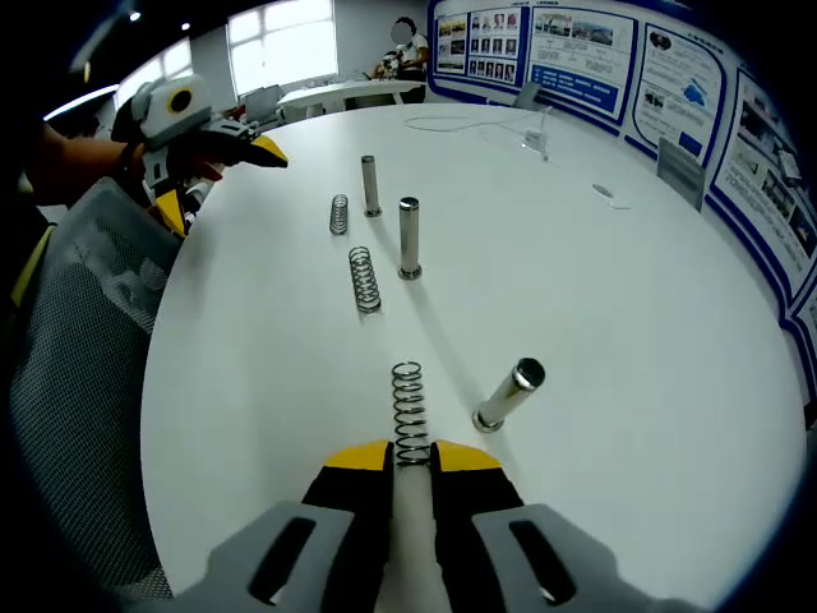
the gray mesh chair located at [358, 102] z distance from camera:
207.4 centimeters
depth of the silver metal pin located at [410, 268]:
18.2 centimeters
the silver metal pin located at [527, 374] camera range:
8.2 centimeters
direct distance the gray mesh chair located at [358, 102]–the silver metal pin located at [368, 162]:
284.3 centimeters
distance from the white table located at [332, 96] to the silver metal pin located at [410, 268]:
216.1 centimeters
